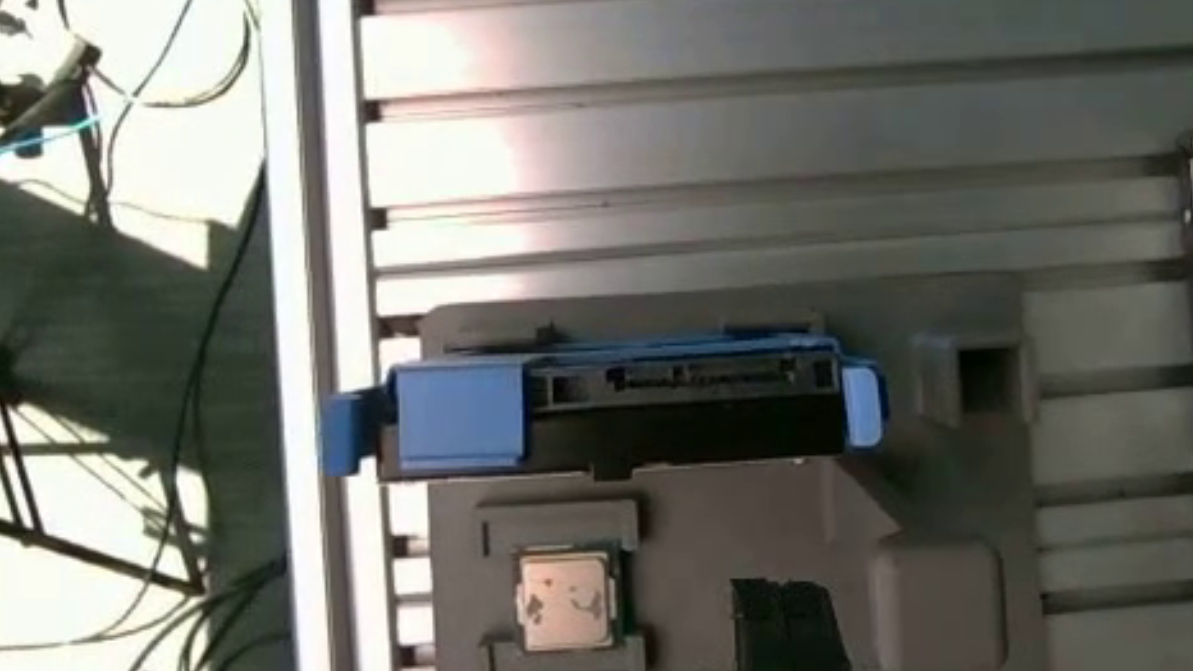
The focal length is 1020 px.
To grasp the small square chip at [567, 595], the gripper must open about 3.6 centimetres.
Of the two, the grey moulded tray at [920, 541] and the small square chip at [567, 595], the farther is the small square chip.
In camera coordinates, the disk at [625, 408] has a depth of 21.6 centimetres.
